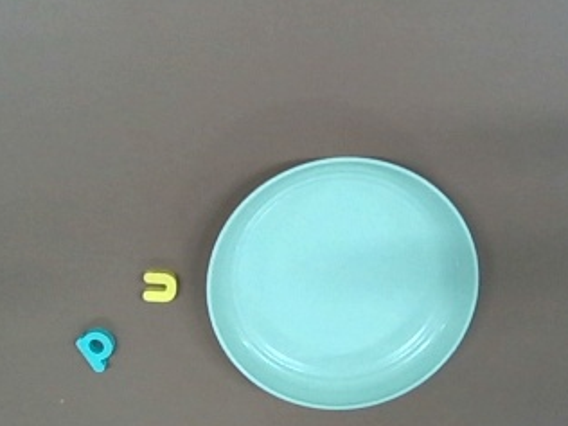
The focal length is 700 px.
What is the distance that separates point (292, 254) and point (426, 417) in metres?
0.18

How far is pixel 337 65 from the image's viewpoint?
482mm

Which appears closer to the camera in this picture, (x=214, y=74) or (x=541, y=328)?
(x=214, y=74)

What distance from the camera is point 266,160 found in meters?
0.50

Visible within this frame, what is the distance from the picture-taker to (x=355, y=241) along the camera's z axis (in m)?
0.52

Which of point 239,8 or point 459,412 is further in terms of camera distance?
point 459,412

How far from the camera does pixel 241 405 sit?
556 millimetres

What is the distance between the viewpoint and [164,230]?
0.51 meters

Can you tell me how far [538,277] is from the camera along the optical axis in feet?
1.74

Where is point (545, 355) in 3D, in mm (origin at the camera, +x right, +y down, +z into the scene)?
(209, 114, 548)

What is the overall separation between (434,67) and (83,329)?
1.063 feet

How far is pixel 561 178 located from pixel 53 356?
408mm

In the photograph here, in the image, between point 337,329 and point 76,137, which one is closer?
point 76,137

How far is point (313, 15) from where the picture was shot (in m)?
0.47

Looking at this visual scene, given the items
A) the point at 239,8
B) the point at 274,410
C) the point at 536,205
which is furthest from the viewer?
the point at 274,410

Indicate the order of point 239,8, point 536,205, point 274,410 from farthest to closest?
point 274,410 > point 536,205 > point 239,8

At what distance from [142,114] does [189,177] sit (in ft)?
0.18

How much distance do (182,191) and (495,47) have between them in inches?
9.57

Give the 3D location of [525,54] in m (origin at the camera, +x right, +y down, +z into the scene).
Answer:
(0.170, -0.111, 0.483)

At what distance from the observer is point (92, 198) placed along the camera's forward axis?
0.50 metres

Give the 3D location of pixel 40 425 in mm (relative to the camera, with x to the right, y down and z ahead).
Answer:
(-193, 168, 556)

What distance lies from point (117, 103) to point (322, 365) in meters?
0.25

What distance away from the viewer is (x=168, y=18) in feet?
1.54
